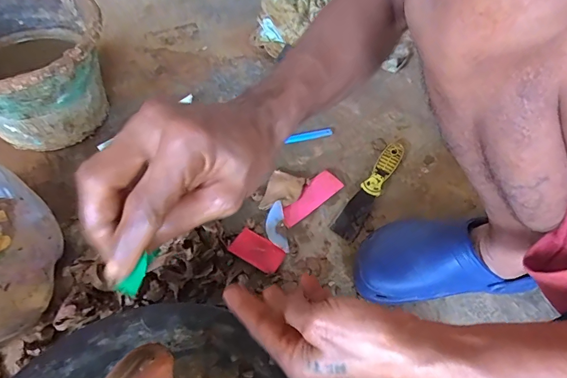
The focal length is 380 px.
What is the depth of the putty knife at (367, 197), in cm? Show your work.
Opposite edges: (403, 145), (340, 236)
Actual span parallel to the image plane ≈ 17.2 cm
Span in pixels = √((403 - 340)² + (236 - 145)²) = 111 px
Distance = focal length · actual span / span in pixels = 380 · 17.2 / 111 = 58.9 cm
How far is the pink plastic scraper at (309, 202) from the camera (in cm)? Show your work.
Opposite edges: (283, 221), (337, 178)
Actual span parallel to the image plane ≈ 10.6 cm
Span in pixels = √((337 - 283)² + (221 - 178)²) = 69 px
Distance = focal length · actual span / span in pixels = 380 · 10.6 / 69 = 58.4 cm
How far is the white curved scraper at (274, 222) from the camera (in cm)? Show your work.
Opposite edges: (277, 200), (285, 253)
Actual span parallel to the image plane ≈ 7.6 cm
Span in pixels = √((285 - 277)² + (253 - 200)²) = 54 px
Distance = focal length · actual span / span in pixels = 380 · 7.6 / 54 = 53.5 cm
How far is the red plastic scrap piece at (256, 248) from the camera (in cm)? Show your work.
Opposite edges: (235, 238), (280, 265)
Actual span parallel to the image plane ≈ 7.3 cm
Span in pixels = √((280 - 235)² + (265 - 238)²) = 52 px
Distance = focal length · actual span / span in pixels = 380 · 7.3 / 52 = 53.3 cm
